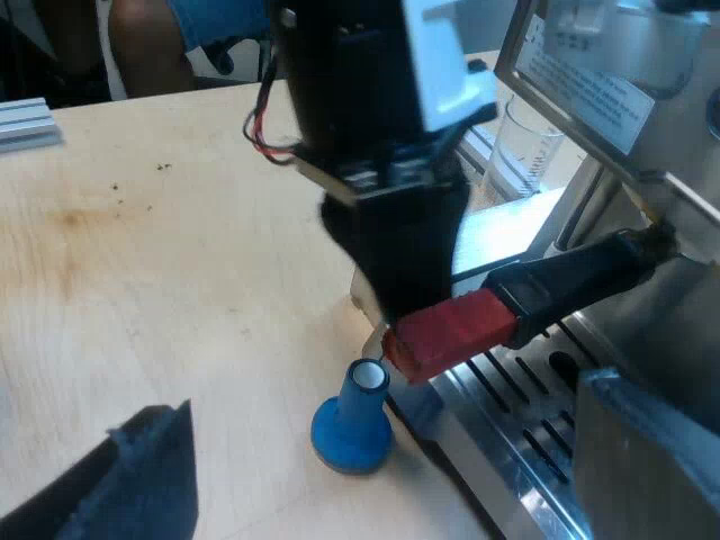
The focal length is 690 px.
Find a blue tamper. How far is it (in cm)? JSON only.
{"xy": [354, 422], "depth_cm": 40.0}
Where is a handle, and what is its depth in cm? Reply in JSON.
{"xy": [585, 276], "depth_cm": 27.8}
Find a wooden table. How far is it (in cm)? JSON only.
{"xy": [169, 248], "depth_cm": 51.8}
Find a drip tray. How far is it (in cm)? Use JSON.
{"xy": [529, 394], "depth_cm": 41.3}
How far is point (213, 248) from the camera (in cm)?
52.7
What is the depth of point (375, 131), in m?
0.220
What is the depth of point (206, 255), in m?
0.520
